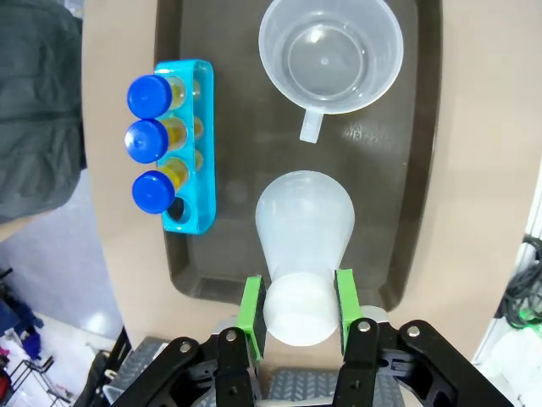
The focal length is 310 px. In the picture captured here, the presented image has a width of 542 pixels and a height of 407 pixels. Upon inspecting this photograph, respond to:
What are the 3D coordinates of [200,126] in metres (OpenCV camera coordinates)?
(-0.070, -0.078, 0.284)

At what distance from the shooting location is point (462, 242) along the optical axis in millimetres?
335

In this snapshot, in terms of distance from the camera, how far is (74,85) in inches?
15.39

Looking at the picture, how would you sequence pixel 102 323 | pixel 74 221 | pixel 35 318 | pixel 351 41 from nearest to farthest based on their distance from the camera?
pixel 351 41, pixel 74 221, pixel 102 323, pixel 35 318

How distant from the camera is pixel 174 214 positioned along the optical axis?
0.994 ft

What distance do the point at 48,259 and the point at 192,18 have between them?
206.0 cm

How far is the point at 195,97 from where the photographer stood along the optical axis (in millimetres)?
260

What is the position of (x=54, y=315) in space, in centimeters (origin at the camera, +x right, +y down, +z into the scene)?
(-172.3, 84.6, 189.0)

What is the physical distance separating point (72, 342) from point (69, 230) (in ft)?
3.657

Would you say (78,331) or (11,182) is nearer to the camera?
(11,182)

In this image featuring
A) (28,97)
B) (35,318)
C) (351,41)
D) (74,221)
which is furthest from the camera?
(35,318)

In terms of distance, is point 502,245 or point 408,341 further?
point 502,245

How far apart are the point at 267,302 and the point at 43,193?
44.2 centimetres

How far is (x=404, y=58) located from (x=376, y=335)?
0.278 meters

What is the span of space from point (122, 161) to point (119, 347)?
1385mm

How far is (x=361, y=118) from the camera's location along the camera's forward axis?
0.297 metres

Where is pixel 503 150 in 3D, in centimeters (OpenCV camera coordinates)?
(27.3, -6.9, 28.8)

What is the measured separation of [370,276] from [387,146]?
16.1cm

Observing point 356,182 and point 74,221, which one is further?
point 74,221

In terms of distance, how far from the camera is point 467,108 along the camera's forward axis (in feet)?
0.918

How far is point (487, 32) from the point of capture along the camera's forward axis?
0.796 feet

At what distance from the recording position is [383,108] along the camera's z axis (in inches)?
11.43

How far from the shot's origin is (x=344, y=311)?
4.63 inches
